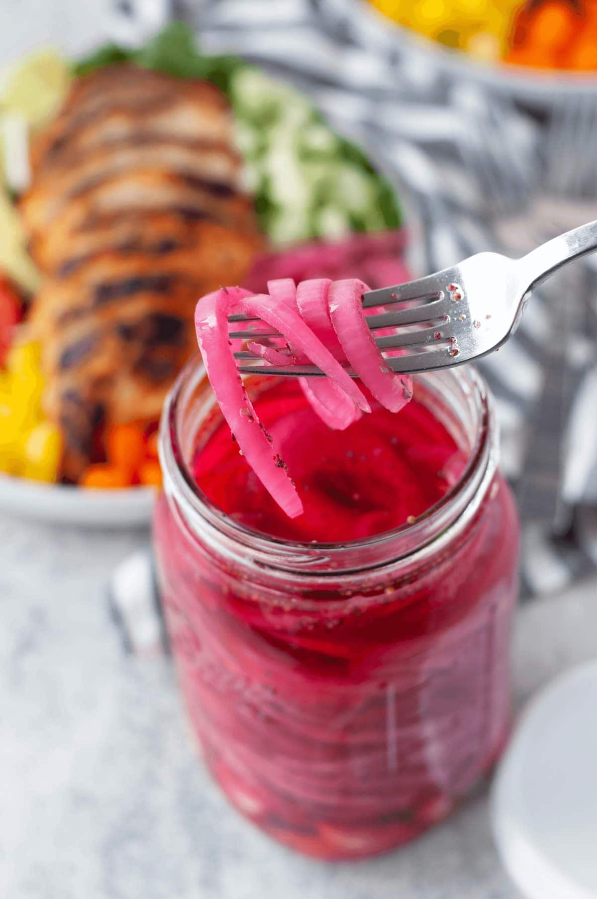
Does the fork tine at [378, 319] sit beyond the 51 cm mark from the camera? no
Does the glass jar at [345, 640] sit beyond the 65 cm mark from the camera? no
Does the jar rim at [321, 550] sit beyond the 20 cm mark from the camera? yes
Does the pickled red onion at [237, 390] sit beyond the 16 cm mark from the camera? yes
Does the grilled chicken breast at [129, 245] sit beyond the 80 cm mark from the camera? no
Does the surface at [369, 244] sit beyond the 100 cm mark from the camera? no
